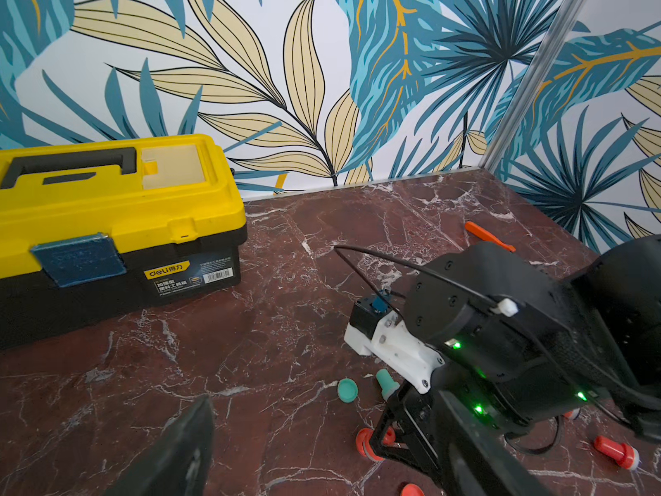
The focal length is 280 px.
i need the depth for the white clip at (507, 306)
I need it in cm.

About 14.9 centimeters.

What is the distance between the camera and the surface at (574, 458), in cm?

Looks like 36.0 centimeters.

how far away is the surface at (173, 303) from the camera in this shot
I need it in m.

That's 0.421 meters.

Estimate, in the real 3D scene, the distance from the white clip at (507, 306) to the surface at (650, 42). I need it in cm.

About 80.4 centimeters, straight-line.

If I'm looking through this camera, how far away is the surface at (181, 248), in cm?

34.2 centimeters, roughly.

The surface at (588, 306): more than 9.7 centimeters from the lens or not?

Yes

